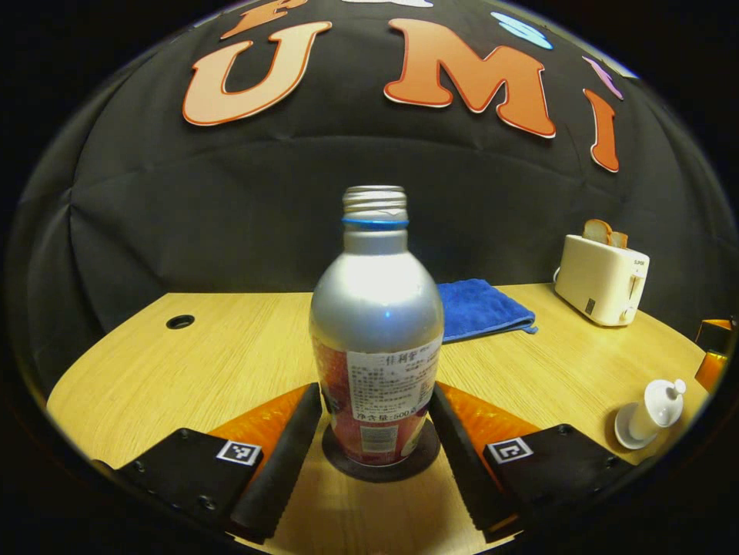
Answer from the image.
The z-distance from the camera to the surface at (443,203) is 16.1 inches.
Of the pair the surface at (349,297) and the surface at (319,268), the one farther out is the surface at (319,268).
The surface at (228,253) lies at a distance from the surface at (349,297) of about 16.9 inches.
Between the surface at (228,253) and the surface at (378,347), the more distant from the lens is the surface at (228,253).
